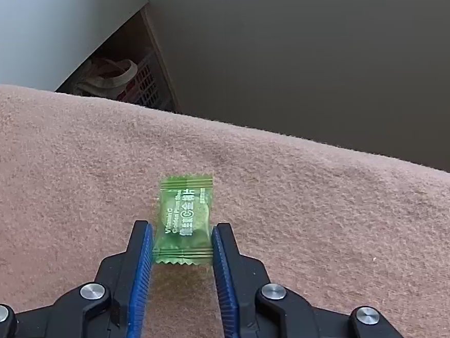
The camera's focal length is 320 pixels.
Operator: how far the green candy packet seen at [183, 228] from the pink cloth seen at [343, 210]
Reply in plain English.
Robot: About 7.5 cm apart.
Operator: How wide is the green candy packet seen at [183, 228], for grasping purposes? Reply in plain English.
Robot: It measures about 2.3 cm.
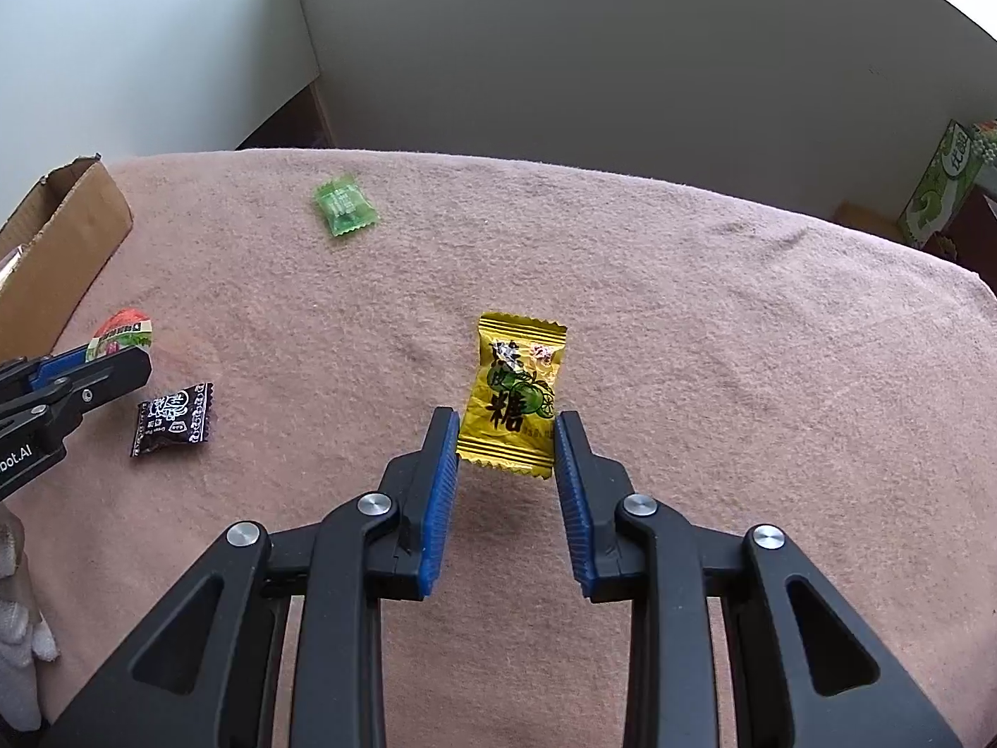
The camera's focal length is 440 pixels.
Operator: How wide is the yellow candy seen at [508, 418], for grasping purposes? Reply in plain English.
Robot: It measures about 2.4 cm.
